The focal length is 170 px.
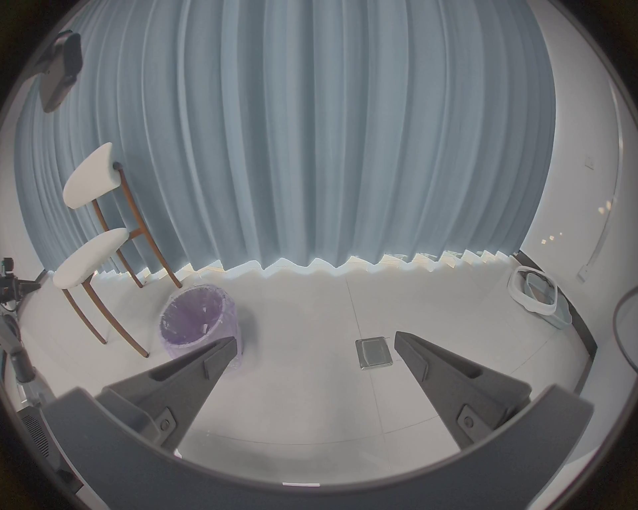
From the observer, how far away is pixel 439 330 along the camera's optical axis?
59.2cm

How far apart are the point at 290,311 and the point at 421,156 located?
851 mm

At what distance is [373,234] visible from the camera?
815mm

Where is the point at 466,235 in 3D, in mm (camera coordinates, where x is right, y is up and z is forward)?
(845, 118, 802)

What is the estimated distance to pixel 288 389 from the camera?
46.2cm

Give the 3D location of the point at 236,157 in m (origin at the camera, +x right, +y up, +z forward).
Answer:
(-0.332, 0.395, 0.595)

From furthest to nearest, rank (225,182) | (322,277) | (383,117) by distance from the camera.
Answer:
(322,277)
(225,182)
(383,117)

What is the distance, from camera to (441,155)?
1.837 feet

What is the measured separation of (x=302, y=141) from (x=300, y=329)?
70.9cm

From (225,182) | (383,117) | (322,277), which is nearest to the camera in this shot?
(383,117)

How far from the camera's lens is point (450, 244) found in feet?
2.765

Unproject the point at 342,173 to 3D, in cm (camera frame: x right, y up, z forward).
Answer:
(9.1, 31.5, 61.8)

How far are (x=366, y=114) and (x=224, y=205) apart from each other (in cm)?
70.5

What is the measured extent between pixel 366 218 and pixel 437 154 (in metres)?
0.423

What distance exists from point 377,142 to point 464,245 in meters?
0.794

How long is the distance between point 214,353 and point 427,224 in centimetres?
93.7

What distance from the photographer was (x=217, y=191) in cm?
66.6

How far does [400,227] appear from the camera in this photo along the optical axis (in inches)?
31.40

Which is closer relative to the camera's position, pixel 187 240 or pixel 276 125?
pixel 276 125

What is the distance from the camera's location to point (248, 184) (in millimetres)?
623

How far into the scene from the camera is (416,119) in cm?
49.3

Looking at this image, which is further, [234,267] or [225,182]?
[234,267]

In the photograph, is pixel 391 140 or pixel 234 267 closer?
pixel 391 140
